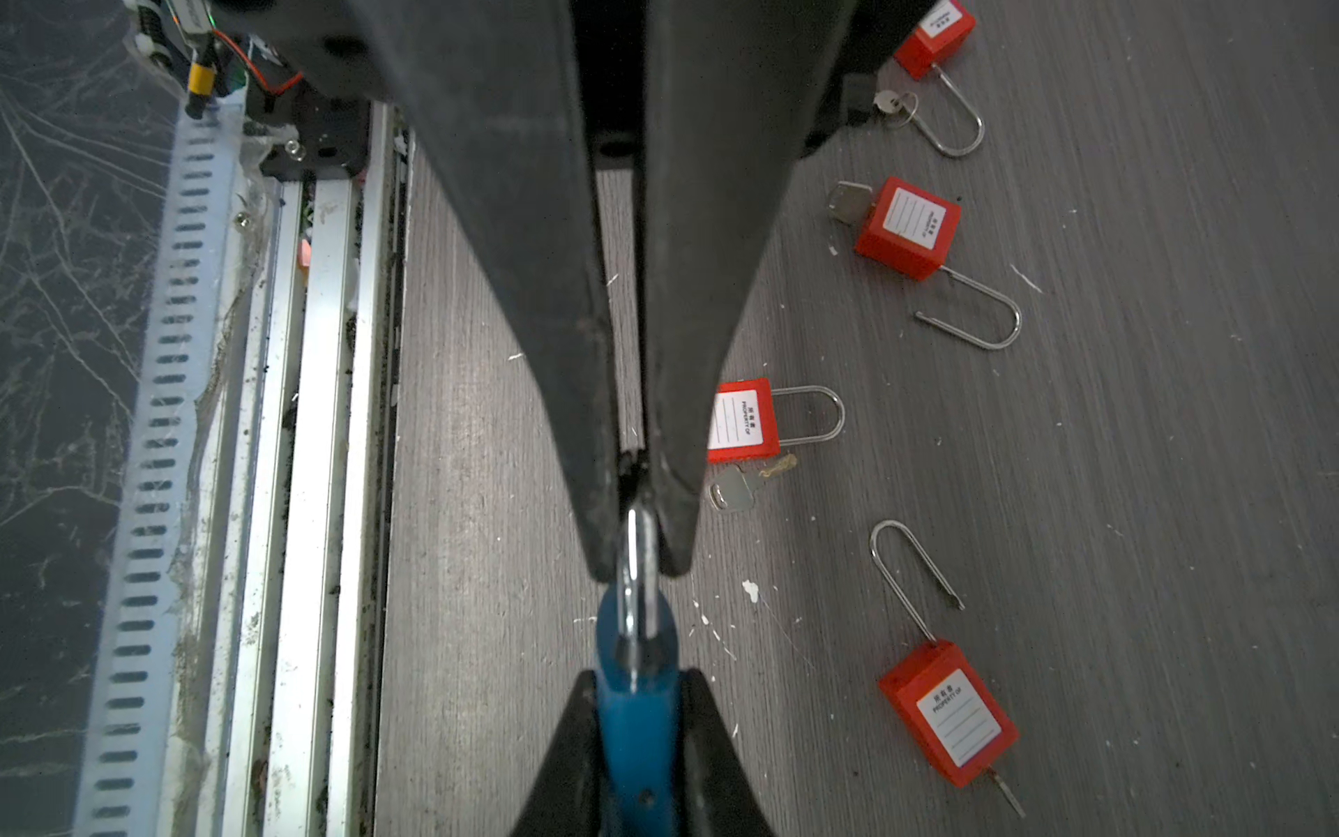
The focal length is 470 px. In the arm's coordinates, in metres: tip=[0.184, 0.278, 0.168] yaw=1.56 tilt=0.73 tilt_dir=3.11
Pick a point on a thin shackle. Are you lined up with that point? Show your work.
Thin shackle: at (881, 524)
Going straight down, the gripper lands at: (629, 608)
Error right in the picture ~ 0.136 m
Error up in the picture ~ 0.039 m
Picture right, in the arm's axes = (cos(yaw), sin(yaw)) = (cos(1.56), sin(1.56)) = (0.011, 1.000)
Picture up, in the arm's axes = (-sin(yaw), cos(yaw)) = (-1.000, 0.011)
Move = error right * picture right + error up * picture up = 0.136 * (0.011, 1.000) + 0.039 * (-1.000, 0.011) = (-0.038, 0.136) m
New position = tip + move = (0.184, 0.278) + (-0.038, 0.136) = (0.146, 0.414) m
Length of the move = sqrt((-0.038)**2 + 0.136**2) = 0.141 m
Lined up (within 0.02 m)? 0.141 >= 0.02, so no
